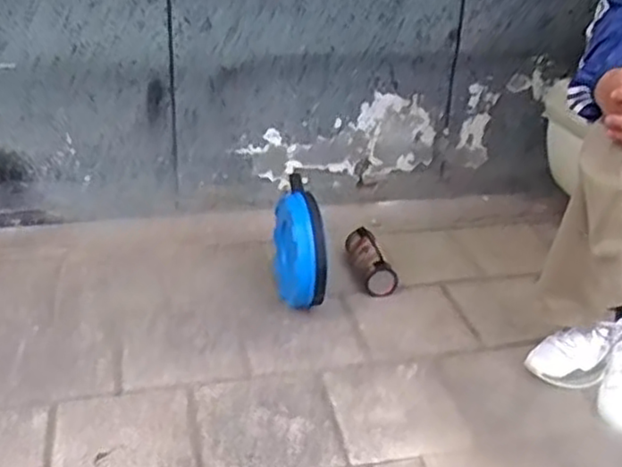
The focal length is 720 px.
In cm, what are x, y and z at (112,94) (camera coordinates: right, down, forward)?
(-47.0, -32.8, 168.5)

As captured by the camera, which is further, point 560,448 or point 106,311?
point 106,311

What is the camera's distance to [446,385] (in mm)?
1425

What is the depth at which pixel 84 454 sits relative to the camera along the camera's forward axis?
3.909ft

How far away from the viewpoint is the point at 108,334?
153.3 cm

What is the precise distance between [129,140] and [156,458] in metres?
0.841

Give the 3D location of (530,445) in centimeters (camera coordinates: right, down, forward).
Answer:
(40.8, 39.3, 133.3)

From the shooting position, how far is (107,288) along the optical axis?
1647mm

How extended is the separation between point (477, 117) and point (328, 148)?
0.410 meters

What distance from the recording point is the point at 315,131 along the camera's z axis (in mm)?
1834

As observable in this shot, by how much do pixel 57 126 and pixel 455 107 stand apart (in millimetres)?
996

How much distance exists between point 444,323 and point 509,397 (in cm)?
21.3

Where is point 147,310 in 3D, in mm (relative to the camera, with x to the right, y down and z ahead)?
(-361, 170, 1568)

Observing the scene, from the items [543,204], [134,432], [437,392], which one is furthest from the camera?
[543,204]

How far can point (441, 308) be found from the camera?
1.578 m

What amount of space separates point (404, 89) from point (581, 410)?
0.878m

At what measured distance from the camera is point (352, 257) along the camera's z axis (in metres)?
1.698

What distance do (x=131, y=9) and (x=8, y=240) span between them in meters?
0.645

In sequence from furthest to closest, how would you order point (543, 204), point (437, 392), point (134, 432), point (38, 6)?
point (543, 204) → point (38, 6) → point (437, 392) → point (134, 432)

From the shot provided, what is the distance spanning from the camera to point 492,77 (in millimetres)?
1872

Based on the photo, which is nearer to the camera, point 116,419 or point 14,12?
point 116,419

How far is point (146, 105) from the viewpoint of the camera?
5.625 feet

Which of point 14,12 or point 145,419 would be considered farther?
point 14,12
